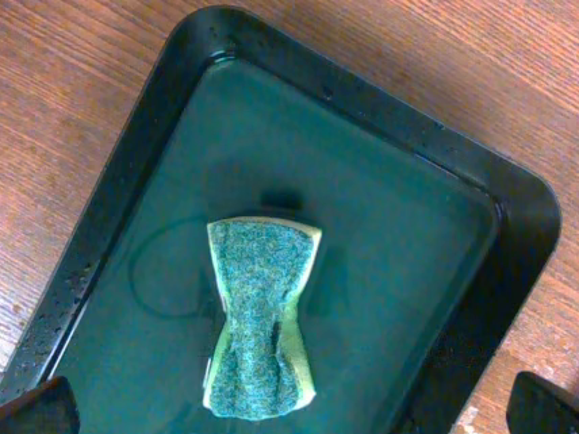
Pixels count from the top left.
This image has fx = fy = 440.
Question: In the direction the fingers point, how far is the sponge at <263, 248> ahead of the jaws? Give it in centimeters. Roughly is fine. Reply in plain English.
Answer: The sponge at <263, 248> lies ahead of the gripper tips, along the gripper axis, by 11 cm.

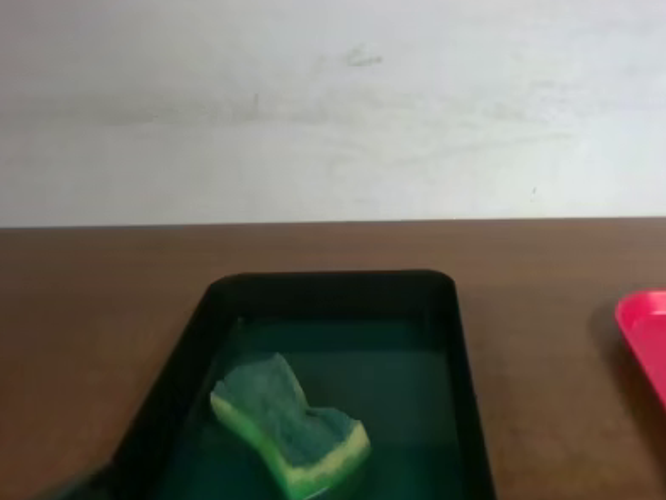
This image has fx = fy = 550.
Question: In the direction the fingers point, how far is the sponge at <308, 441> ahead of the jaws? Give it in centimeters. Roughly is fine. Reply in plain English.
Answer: The sponge at <308, 441> lies ahead of the gripper tips, along the gripper axis, by 17 cm.

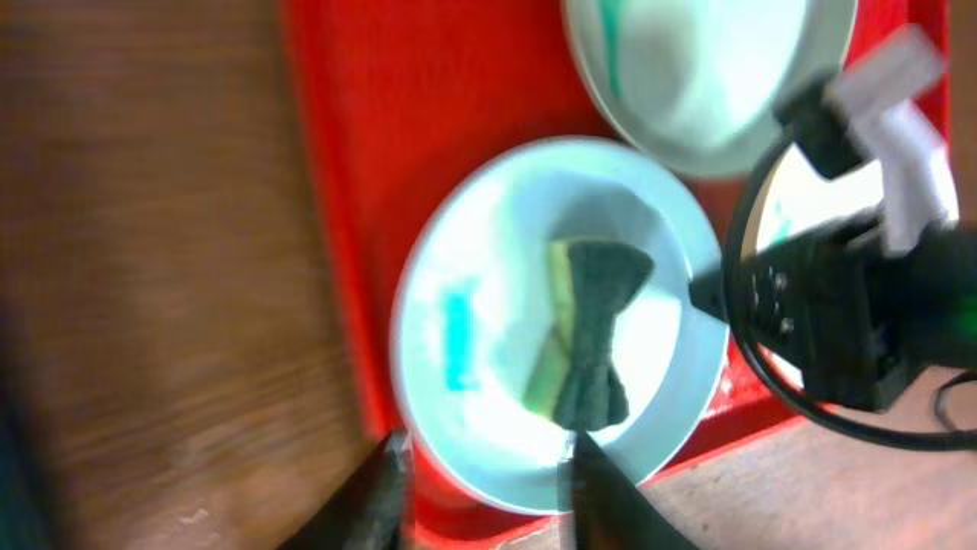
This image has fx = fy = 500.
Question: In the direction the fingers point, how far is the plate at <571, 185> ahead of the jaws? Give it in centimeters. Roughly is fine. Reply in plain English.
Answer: The plate at <571, 185> lies ahead of the gripper tips, along the gripper axis, by 18 cm.

